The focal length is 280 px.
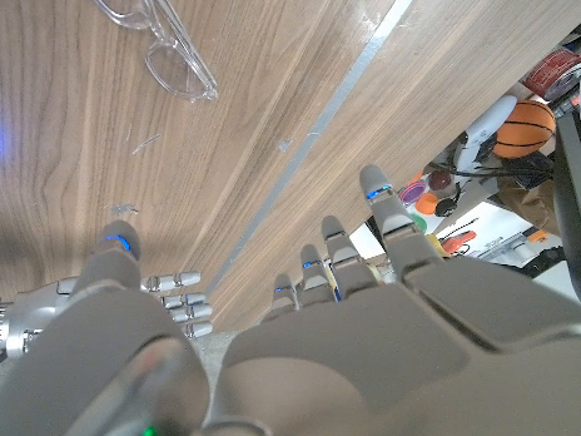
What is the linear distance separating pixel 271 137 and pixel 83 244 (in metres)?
0.30

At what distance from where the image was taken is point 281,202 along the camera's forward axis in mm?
461

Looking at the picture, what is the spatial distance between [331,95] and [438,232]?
1085mm

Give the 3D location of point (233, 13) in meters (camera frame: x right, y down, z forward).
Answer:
(-0.050, -0.160, 0.240)

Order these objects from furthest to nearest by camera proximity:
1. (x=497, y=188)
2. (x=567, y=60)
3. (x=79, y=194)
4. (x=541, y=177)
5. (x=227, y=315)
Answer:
(x=497, y=188), (x=541, y=177), (x=227, y=315), (x=567, y=60), (x=79, y=194)

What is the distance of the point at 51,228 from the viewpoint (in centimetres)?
31.6

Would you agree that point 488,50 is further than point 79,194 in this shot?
Yes

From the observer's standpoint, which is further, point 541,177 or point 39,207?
point 541,177

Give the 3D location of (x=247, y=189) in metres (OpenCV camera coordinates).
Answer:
(-0.066, -0.038, 0.407)

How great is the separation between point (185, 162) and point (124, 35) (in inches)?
5.28

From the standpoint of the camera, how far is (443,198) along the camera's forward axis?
100.1cm

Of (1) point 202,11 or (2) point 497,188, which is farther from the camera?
(2) point 497,188

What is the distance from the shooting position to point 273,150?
372 millimetres

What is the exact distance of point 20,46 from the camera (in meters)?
0.19

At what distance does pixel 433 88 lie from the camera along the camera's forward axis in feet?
1.33

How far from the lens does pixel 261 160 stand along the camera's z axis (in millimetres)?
375

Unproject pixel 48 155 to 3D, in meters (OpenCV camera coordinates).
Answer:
(-0.249, -0.059, 0.254)

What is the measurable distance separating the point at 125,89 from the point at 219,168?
13.7 cm

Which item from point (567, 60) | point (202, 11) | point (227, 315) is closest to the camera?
point (202, 11)

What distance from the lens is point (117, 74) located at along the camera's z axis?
0.23m

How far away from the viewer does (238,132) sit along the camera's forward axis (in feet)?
1.08

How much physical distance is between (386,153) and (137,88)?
1.204ft

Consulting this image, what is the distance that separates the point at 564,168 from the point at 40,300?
0.82 m
